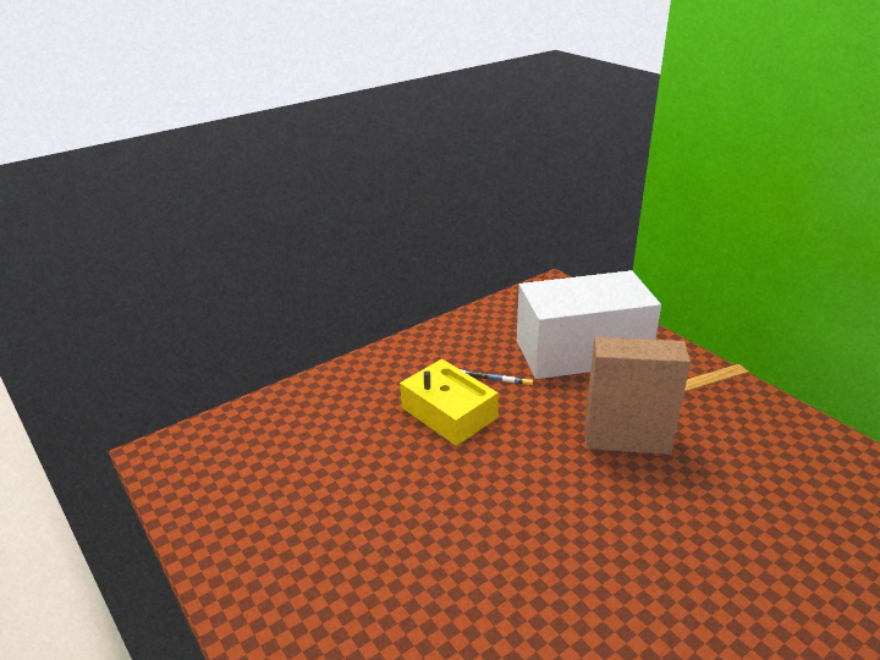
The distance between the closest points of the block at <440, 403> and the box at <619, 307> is 9.2 centimeters.
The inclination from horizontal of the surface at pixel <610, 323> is 90°.
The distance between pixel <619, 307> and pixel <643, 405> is 16.8 centimeters.
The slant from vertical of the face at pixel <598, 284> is 90°.
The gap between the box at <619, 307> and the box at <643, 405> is 10.3 centimeters.
